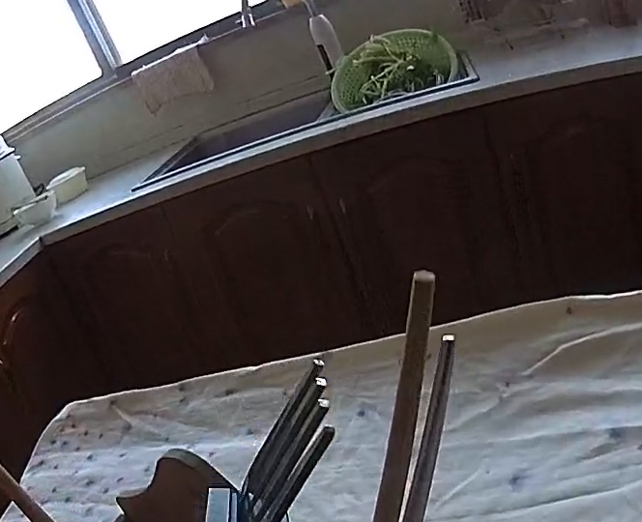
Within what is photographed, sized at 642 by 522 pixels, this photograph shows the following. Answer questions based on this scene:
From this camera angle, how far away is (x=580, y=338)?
41.0cm

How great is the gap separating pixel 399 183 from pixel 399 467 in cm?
107.2

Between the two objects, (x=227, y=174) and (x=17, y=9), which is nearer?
(x=227, y=174)

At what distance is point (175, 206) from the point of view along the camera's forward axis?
1.266m

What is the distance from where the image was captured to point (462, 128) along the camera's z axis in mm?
1092

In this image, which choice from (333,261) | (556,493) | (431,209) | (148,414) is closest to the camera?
(556,493)

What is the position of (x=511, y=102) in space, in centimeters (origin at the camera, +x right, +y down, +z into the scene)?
(35.9, -30.0, 105.0)

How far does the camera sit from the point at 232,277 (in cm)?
133.1

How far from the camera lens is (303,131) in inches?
47.10

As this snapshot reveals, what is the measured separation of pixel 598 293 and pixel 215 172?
84.6cm

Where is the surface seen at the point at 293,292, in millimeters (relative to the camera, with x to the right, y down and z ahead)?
(-61, 70, 1321)

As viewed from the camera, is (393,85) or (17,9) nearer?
(393,85)

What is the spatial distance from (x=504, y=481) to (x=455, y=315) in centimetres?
95.7

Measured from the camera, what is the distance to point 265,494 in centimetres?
10.7

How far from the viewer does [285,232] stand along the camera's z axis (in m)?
1.256

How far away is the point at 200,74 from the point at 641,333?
151.6 centimetres

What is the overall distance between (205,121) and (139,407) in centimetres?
132.8

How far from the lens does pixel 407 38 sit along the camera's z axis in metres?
1.338

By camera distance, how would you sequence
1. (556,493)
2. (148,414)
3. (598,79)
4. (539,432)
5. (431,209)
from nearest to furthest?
(556,493) < (539,432) < (148,414) < (598,79) < (431,209)

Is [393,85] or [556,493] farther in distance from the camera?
[393,85]

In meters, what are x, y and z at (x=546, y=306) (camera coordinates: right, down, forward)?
(0.175, 0.031, 0.437)

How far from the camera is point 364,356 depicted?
47.3 centimetres

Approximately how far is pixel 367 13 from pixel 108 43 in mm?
921
